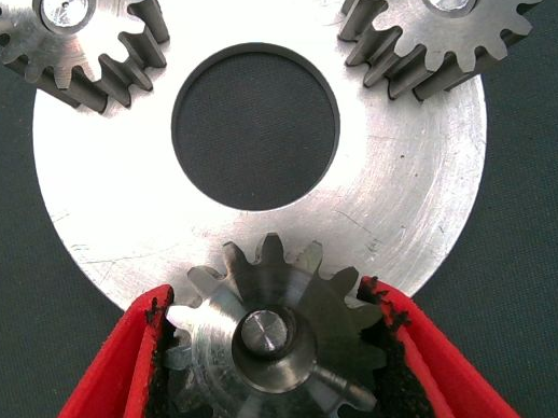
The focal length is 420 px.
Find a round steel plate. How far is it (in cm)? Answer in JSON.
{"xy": [388, 210], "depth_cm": 12.6}
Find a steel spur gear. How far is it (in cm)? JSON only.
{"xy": [79, 26], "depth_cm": 10.2}
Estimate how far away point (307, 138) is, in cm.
13.2
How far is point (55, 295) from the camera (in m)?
0.133
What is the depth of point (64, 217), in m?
0.128
